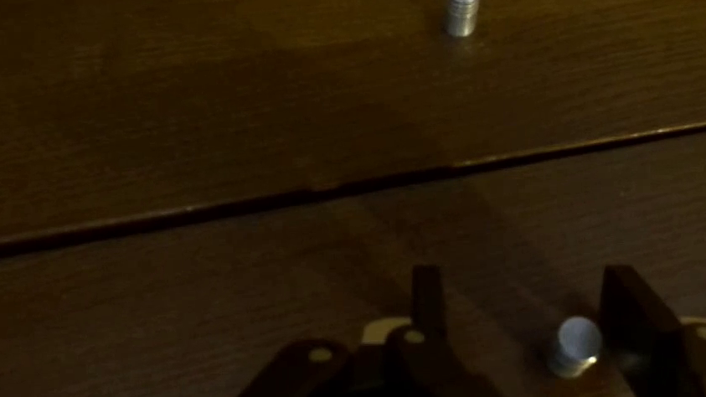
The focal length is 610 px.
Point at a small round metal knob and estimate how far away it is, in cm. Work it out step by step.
Pixel: (574, 347)
Opposite edges: (564, 378), (587, 318)
Apparent span = √((587 - 564)² + (378 - 318)²) = 64 px
Physical span ≈ 1.7 cm
Distance from the camera = focal length · physical span / apparent span = 610 · 1.7 / 64 = 16.2 cm
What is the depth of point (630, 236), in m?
0.18
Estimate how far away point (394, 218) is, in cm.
18.0
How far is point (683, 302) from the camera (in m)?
0.17
